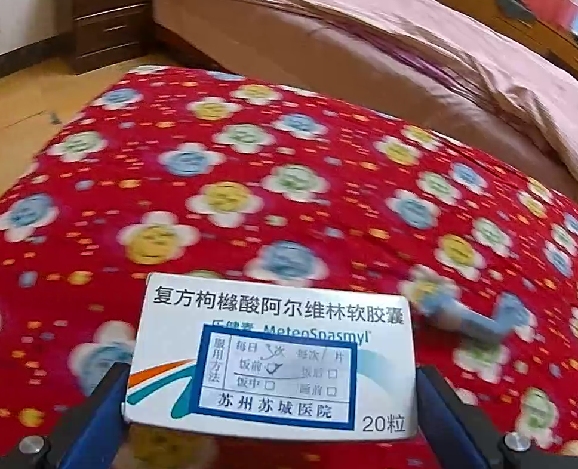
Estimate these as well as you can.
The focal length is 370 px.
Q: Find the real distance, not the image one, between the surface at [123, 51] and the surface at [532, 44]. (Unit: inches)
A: Approximately 116 inches.
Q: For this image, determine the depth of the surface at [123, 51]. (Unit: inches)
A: Around 58 inches.
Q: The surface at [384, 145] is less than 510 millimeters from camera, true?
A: Yep
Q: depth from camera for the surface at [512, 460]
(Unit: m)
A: Maybe 0.06 meters.
